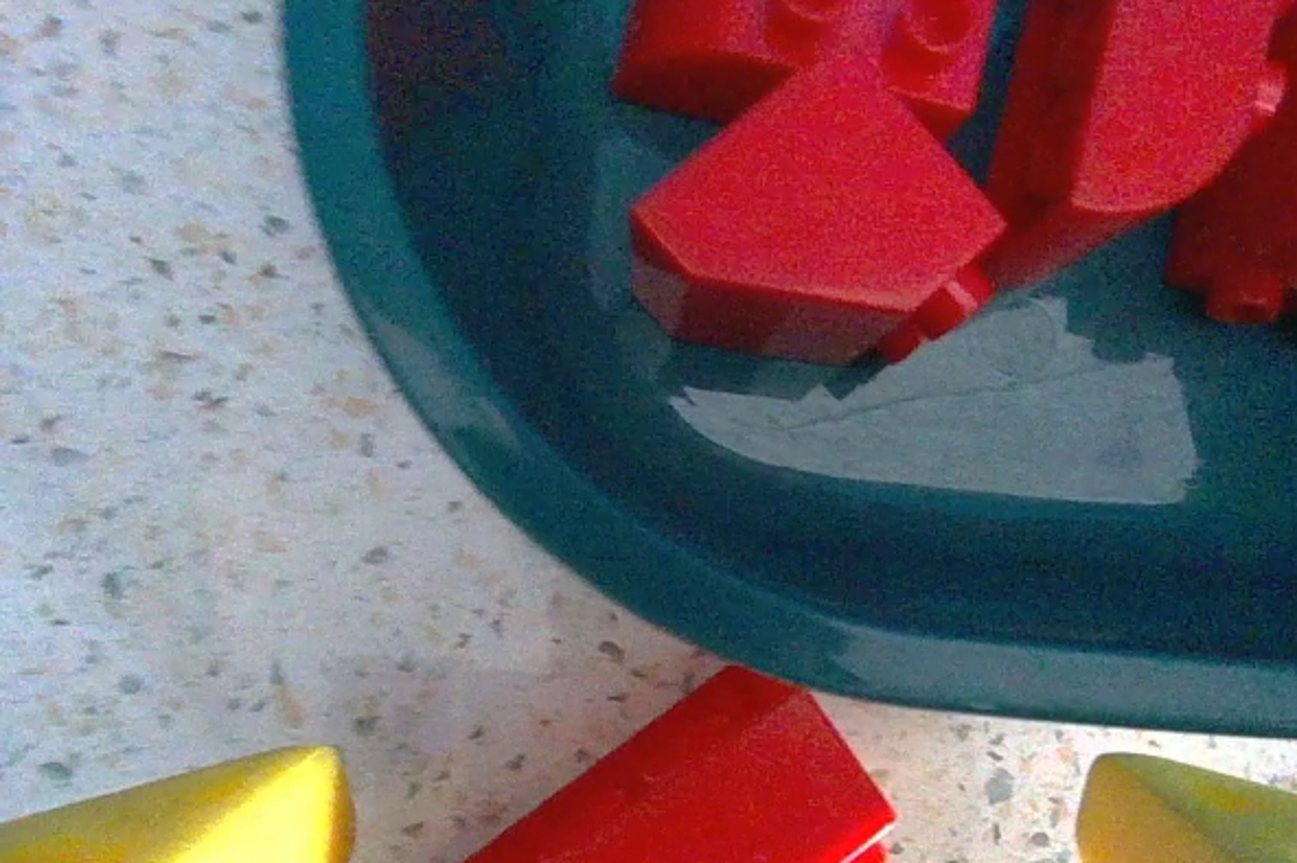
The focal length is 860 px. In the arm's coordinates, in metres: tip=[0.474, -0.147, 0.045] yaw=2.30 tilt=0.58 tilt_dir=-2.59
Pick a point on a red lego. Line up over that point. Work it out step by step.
Red lego: pixel (724, 25)
Spot straight below the gripper: (712, 796)
Error right in the picture ≈ 0.003 m
Error up in the picture ≈ 0.092 m
Picture right, in the arm's axes = (cos(yaw), sin(yaw)) = (cos(2.30), sin(2.30)) = (-0.666, 0.746)
Picture up, in the arm's axes = (-sin(yaw), cos(yaw)) = (-0.746, -0.666)
Move = error right × picture right + error up × picture up = 0.003 × (-0.666, 0.746) + 0.092 × (-0.746, -0.666) = (-0.071, -0.059) m
Goal = tip + move = (0.474, -0.147) + (-0.071, -0.059) = (0.403, -0.206) m
Length of the move = √((-0.071)² + (-0.059)²) = 0.092 m
Lined up to begin with (within 0.02 m)? 0.092 ≥ 0.02, so no
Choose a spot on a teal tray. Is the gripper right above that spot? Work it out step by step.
Teal tray: pixel (1118, 507)
Spot straight below the gripper: (712, 796)
Error right in the picture ≈ 0.063 m
Error up in the picture ≈ 0.033 m
Picture right, in the arm's axes = (cos(yaw), sin(yaw)) = (cos(2.30), sin(2.30)) = (-0.666, 0.746)
Picture up, in the arm's axes = (-sin(yaw), cos(yaw)) = (-0.746, -0.666)
Move = error right × picture right + error up × picture up = 0.063 × (-0.666, 0.746) + 0.033 × (-0.746, -0.666) = (-0.067, 0.025) m
Goal = tip + move = (0.474, -0.147) + (-0.067, 0.025) = (0.407, -0.122) m
Length of the move = √((-0.067)² + 0.025²) = 0.072 m
Lined up (within 0.02 m)? 0.072 ≥ 0.02, so no
